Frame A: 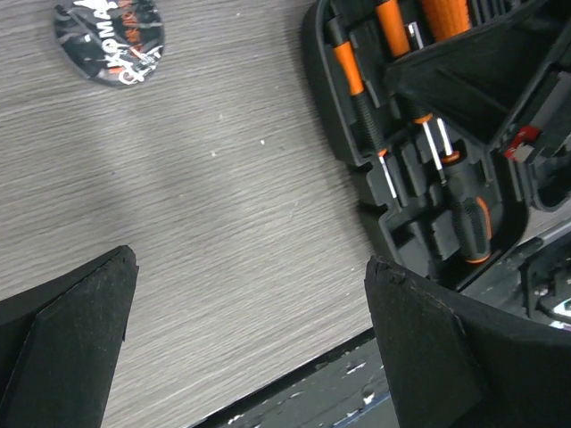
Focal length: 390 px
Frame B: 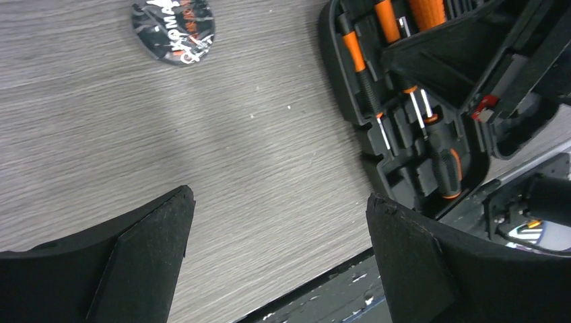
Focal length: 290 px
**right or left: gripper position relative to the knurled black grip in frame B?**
left

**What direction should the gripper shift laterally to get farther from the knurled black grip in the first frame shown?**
left

